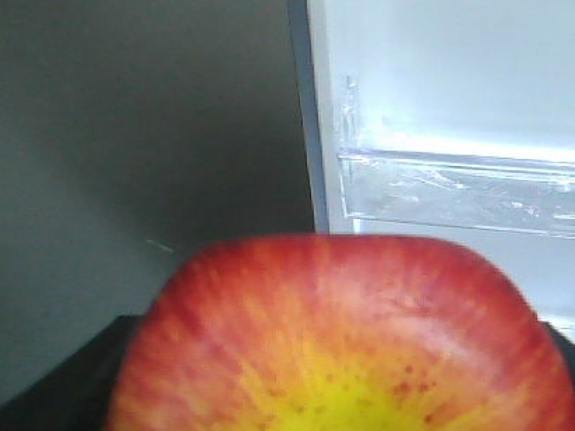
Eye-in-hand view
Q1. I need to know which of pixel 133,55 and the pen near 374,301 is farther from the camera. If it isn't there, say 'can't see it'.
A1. can't see it

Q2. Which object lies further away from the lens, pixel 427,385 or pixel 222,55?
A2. Pixel 222,55 lies farther out.

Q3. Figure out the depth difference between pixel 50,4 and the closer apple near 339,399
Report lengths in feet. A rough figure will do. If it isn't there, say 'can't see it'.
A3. Approximately 6 ft.

